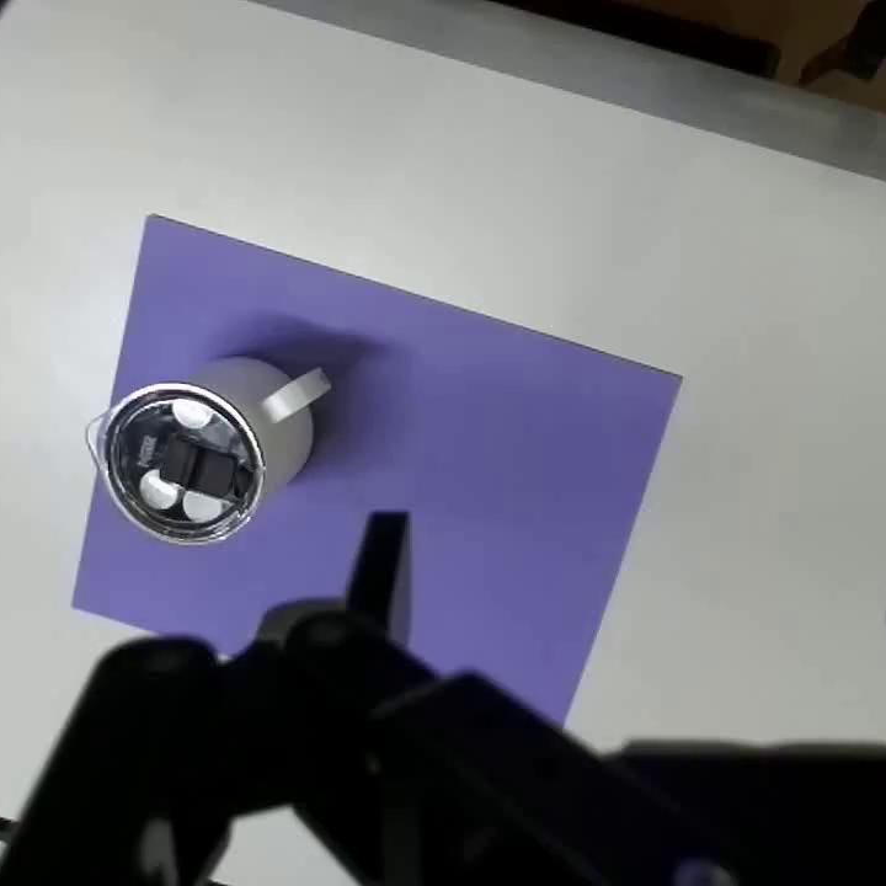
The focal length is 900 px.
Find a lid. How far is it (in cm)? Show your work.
Location: (174, 447)
Opposite edges: (141, 390), (222, 536)
Apparent size = √((222 - 141)² + (536 - 390)²) = 167 px
True size ≈ 8.6 cm
Depth = focal length × true size / apparent size = 900 × 8.6 / 167 = 46.3 cm
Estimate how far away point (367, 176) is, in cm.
51.5
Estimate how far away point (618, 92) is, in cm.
49.6
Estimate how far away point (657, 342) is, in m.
0.527
